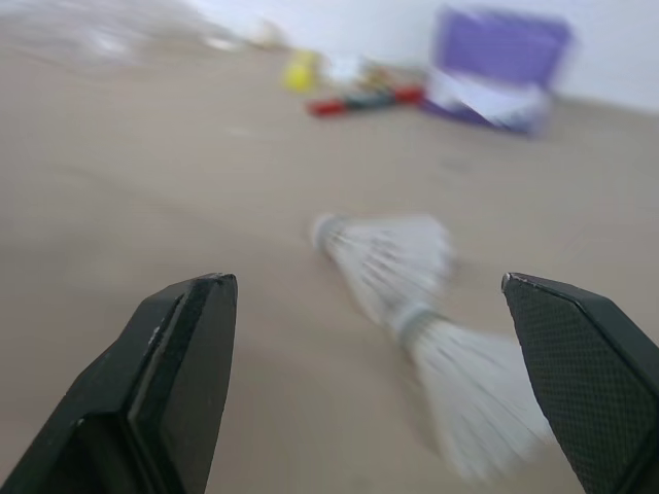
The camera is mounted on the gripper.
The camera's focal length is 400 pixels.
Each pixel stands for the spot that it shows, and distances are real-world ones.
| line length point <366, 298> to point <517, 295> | 13.0 centimeters. |
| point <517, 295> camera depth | 9.8 centimeters. |
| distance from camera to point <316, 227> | 27.2 centimeters. |
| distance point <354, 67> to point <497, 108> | 19.4 centimeters. |
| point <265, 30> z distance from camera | 62.2 centimeters. |
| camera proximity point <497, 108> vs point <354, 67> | Point <497, 108>. |
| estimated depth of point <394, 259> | 23.5 centimeters. |
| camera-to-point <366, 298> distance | 22.4 centimeters. |
